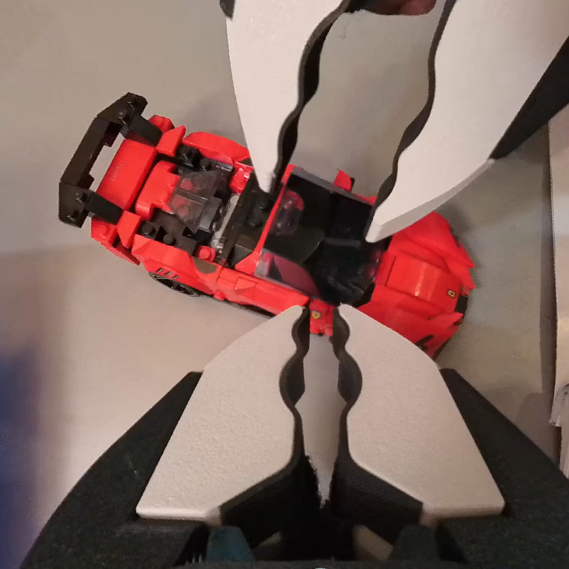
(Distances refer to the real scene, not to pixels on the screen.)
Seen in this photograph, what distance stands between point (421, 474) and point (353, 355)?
0.039 meters

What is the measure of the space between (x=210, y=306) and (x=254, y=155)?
0.080 metres

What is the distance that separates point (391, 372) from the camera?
0.090 meters

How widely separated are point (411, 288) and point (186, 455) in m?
0.115

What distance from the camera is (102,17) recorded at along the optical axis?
0.257 meters

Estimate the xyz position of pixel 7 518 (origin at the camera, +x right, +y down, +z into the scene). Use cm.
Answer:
(-12.2, 10.5, 16.4)

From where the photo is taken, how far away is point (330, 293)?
15.1cm

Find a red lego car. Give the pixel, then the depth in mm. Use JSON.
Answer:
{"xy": [420, 281], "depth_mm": 155}

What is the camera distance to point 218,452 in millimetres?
72

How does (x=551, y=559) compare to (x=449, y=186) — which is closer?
(x=551, y=559)

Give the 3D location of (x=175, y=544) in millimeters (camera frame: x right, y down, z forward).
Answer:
(-17, 42, 56)

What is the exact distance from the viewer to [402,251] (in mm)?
161

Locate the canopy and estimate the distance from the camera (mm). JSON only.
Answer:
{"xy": [310, 228], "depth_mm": 154}

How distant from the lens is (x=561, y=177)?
0.634 ft

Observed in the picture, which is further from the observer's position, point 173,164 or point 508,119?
point 173,164

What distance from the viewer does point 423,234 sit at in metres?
0.162

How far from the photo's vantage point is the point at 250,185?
0.166 metres

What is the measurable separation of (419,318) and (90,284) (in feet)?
0.531
